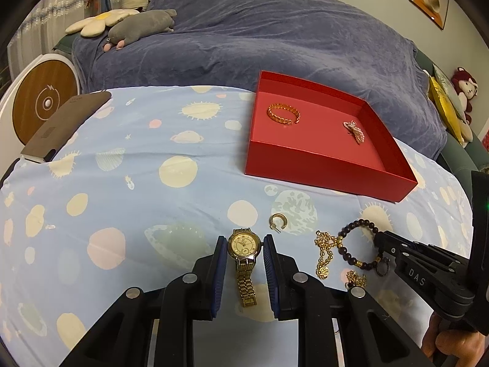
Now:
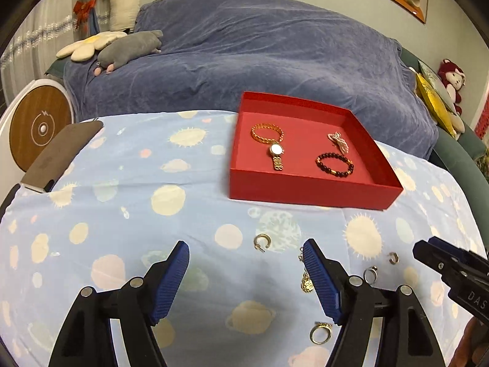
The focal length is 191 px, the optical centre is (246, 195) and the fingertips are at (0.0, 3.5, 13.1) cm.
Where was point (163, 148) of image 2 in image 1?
[174, 120]
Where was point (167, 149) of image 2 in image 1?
[179, 121]
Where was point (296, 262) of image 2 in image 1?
[312, 246]
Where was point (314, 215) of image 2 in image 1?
[331, 198]
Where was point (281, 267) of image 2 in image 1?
[297, 250]
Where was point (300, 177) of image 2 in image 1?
[321, 156]
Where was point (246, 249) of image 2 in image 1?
[260, 228]
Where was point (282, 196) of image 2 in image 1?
[300, 176]
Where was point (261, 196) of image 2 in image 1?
[278, 174]
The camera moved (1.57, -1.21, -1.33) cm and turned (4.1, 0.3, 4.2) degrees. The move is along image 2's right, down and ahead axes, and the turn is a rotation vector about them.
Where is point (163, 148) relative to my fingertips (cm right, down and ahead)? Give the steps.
In image 1: (174, 120)
Lens distortion: too large to triangulate
Depth by eye ≈ 27.6 cm
Right of the camera ≈ -13.2 cm
Down from the camera ≈ -7.4 cm
From the fingertips = (right, down, depth) − fingertips = (-13.2, -7.4, 27.6) − (0.0, 3.5, 13.1) = (-13.2, -10.9, 14.5) cm
Between the fingers? no
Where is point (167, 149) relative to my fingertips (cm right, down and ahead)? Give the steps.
In image 1: (179, 121)
Lens distortion: too large to triangulate
Depth by eye ≈ 27.6 cm
Right of the camera ≈ -12.4 cm
Down from the camera ≈ -7.2 cm
From the fingertips = (right, down, depth) − fingertips = (-12.4, -7.2, 27.6) − (0.0, 3.5, 13.1) = (-12.4, -10.7, 14.5) cm
Between the fingers? no
